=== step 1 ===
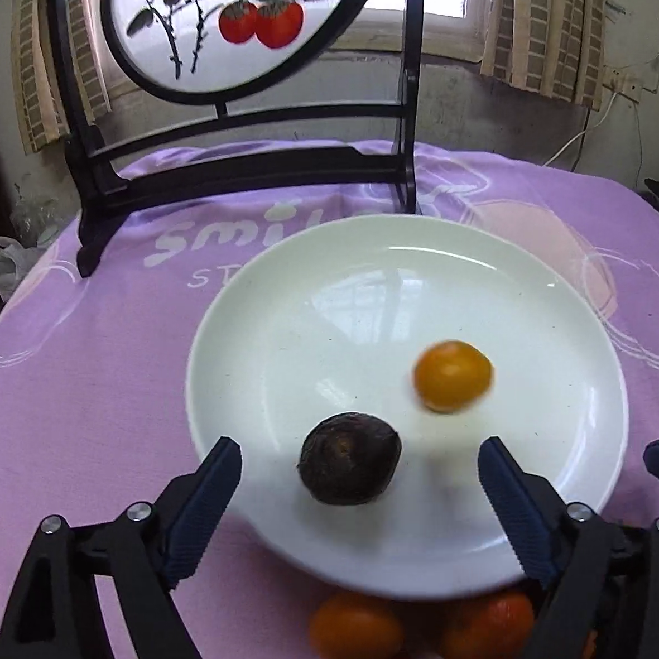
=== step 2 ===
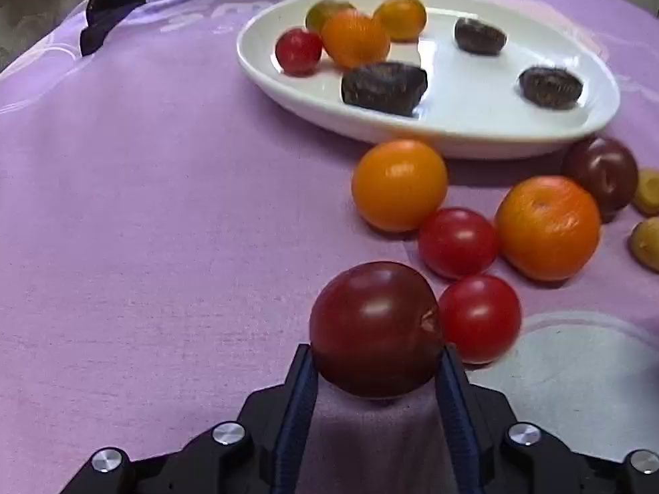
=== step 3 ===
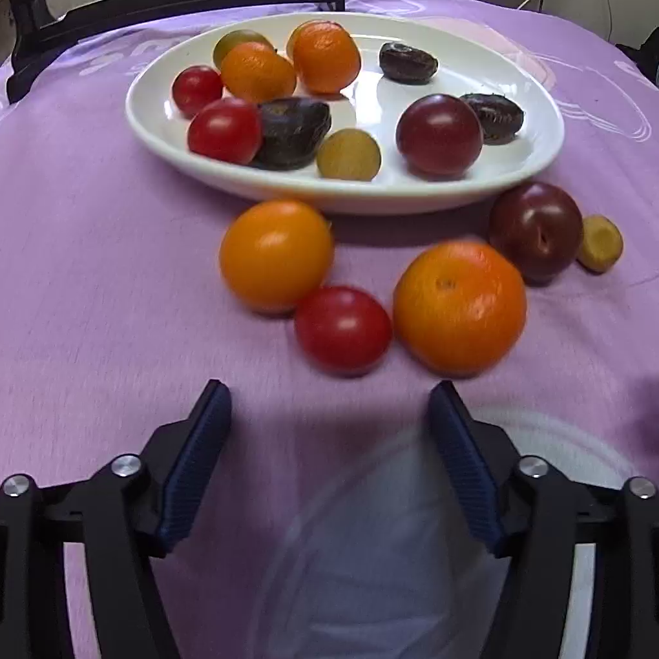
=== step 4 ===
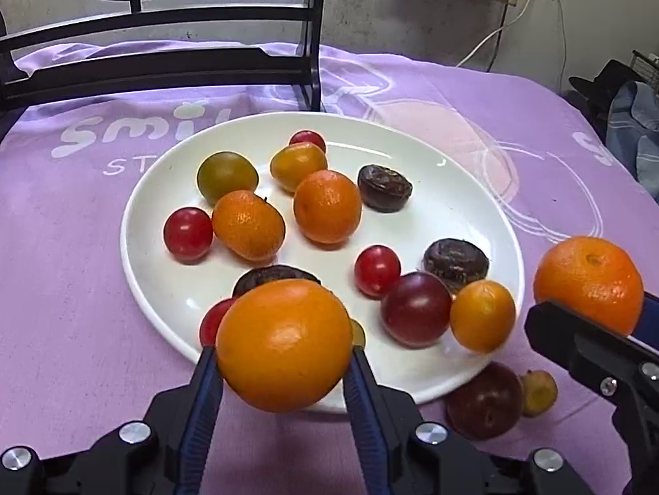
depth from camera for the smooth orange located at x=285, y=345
Estimated at 0.099 m.
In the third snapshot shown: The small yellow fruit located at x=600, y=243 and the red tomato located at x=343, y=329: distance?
I'd say 0.130 m.
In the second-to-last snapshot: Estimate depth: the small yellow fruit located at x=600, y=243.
The small yellow fruit located at x=600, y=243 sits about 0.151 m away.
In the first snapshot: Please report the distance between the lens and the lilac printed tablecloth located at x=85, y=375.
Roughly 0.195 m.
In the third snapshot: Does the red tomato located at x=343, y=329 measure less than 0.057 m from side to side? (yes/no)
yes
